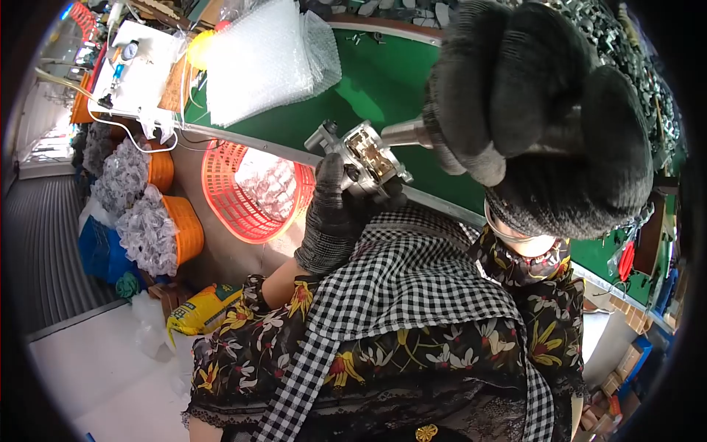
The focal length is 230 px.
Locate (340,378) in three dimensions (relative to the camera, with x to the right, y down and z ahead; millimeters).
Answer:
(-7, 118, 134)

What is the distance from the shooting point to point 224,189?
1.09 meters

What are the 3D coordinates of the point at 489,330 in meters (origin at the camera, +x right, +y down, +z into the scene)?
(0.111, 0.092, 0.139)

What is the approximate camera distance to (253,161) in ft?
3.88

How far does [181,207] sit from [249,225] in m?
0.66

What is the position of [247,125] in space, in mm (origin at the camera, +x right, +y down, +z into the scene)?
(-197, -172, 379)

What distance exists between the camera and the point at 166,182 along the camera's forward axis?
54.09 inches

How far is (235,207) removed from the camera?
1.07 metres

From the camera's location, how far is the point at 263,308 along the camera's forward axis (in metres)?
0.25

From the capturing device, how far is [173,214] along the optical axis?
1.11m

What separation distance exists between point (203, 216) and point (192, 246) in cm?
29.0

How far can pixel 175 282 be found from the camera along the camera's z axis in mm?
1294

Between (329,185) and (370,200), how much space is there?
77 millimetres

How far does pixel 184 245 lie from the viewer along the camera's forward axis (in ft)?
3.75

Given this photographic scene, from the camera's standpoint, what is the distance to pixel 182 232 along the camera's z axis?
1.11 m
